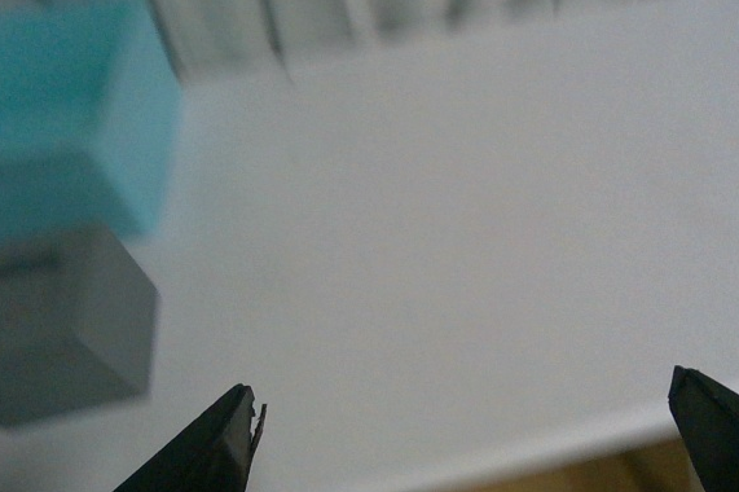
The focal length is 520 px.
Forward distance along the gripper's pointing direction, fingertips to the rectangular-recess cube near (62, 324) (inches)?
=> 5.9 inches.
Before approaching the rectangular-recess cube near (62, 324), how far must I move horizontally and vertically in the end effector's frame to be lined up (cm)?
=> Left by 19.0 centimetres, down by 9.3 centimetres.
